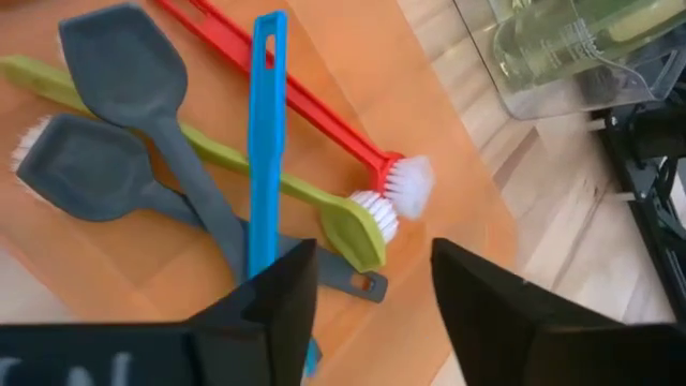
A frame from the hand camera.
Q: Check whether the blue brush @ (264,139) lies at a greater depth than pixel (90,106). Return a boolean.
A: True
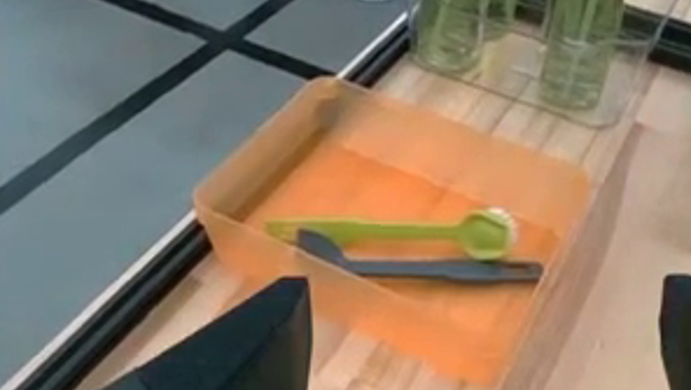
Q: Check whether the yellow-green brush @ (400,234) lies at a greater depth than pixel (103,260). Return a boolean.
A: False
